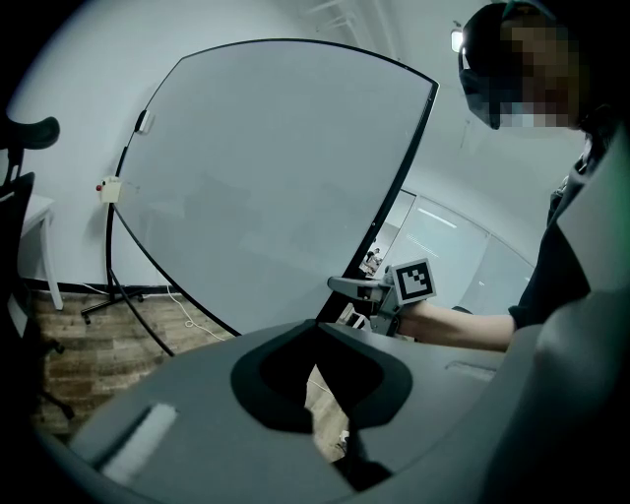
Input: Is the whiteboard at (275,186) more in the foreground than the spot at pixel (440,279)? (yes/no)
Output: Yes.
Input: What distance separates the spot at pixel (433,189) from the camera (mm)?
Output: About 1918 mm.
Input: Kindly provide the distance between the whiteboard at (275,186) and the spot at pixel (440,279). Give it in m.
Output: About 2.52 m.
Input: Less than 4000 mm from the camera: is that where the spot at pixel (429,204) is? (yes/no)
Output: Yes.
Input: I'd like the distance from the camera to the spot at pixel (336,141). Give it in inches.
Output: About 11 in.
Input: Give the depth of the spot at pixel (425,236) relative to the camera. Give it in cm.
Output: About 195 cm.
